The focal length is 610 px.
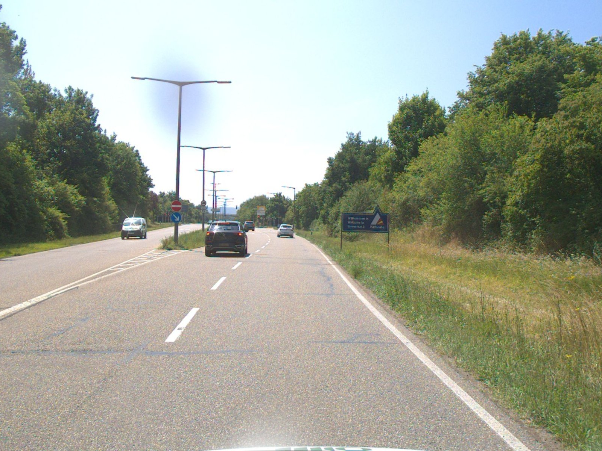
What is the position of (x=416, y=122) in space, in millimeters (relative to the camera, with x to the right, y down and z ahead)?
(9936, -8449, 52315)

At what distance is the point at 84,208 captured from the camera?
6059 centimetres

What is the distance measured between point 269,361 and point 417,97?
49.0 m

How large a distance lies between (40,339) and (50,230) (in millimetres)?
41217

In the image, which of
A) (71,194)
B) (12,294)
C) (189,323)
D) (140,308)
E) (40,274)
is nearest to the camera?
(189,323)

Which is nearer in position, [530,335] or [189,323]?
[530,335]

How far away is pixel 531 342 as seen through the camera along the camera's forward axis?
7862 millimetres

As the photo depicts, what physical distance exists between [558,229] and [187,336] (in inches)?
856

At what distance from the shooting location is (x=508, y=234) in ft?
98.8

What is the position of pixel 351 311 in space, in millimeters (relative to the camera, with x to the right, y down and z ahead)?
(886, 1434, 10601)

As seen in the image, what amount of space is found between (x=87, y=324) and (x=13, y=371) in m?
2.75

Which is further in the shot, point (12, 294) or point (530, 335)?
point (12, 294)

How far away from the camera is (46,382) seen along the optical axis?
5707 millimetres

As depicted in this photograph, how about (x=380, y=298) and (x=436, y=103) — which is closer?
(x=380, y=298)

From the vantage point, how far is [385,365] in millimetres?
6637

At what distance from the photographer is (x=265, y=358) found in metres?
6.89

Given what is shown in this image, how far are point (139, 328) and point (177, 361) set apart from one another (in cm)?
232

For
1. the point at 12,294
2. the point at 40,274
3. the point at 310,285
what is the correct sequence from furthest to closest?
the point at 40,274 > the point at 310,285 > the point at 12,294

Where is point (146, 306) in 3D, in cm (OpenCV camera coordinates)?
(-277, 138, 1081)

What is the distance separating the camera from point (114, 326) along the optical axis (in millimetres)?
8714

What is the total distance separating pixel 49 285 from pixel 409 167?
1527 inches

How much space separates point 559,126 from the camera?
25438mm

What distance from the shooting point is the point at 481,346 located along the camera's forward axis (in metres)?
7.21
